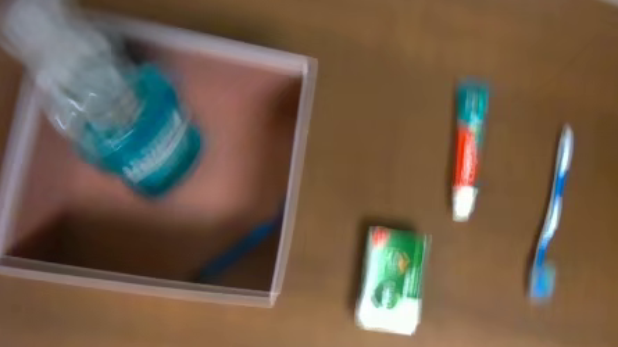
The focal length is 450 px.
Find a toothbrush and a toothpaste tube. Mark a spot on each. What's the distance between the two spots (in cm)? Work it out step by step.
Toothbrush: pixel (542, 275), depth ≈ 46.7 cm
Toothpaste tube: pixel (471, 89), depth ≈ 48.5 cm
Difference in the image plane ≈ 21.1 cm
Depth difference = 48.5 - 46.7 = 1.8 cm
Total distance = sqrt(difference in the image plane^2 + depth difference^2) = sqrt(21.1^2 + 1.8^2) = 21.2 cm
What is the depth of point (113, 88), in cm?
27.6
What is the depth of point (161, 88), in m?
0.296
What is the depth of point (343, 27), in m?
0.471
